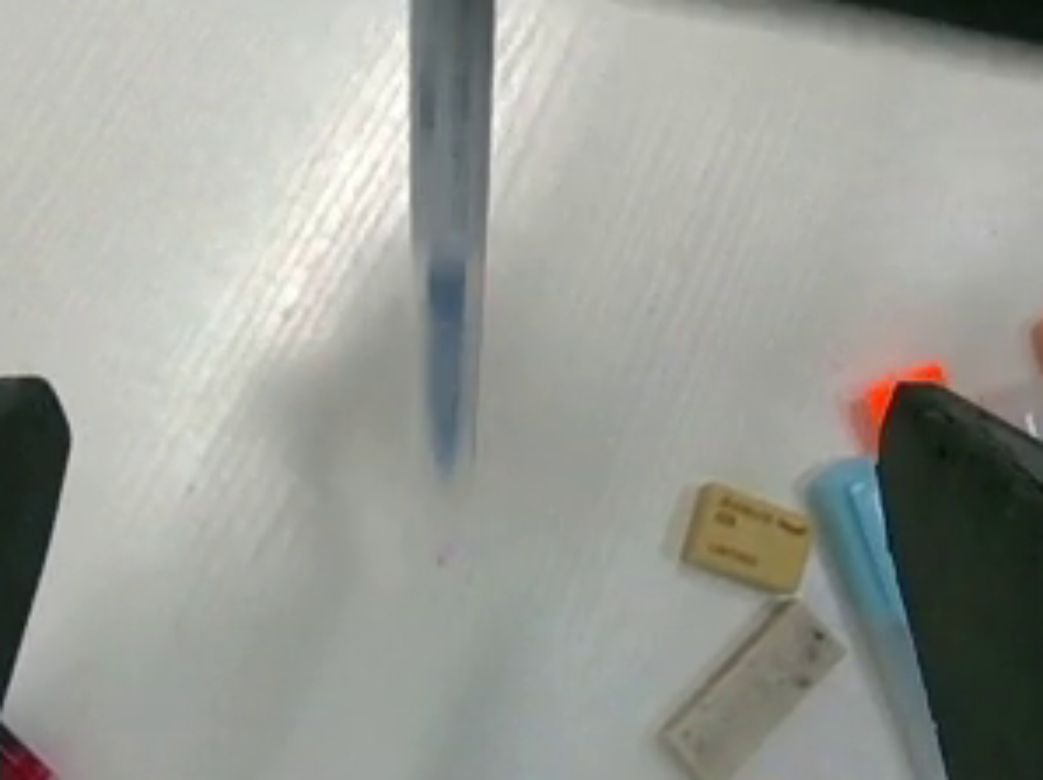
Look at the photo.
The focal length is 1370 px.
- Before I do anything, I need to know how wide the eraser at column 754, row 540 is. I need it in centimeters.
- Approx. 2.3 cm
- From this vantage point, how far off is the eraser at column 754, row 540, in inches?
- Approx. 14.9 in
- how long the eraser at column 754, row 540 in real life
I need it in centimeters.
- Approx. 3.4 cm
